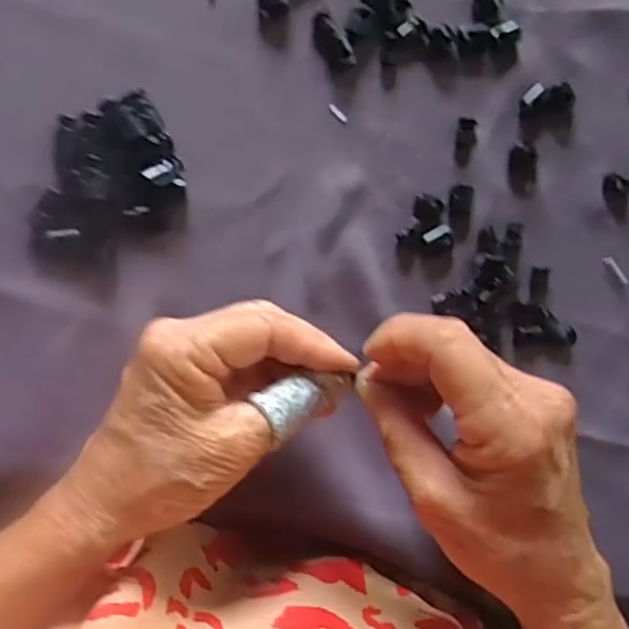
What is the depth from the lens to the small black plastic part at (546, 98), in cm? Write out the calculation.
Edge pixels: (518, 104), (574, 93)
Physical span across the view ~ 2.9 cm
Span in pixels = sqrt((574 - 518)**2 + (104 - 93)**2) = 57 px
Focal length ~ 650 px
Depth = focal length * physical span / span in pixels = 650 * 2.9 / 57 = 33.1 cm
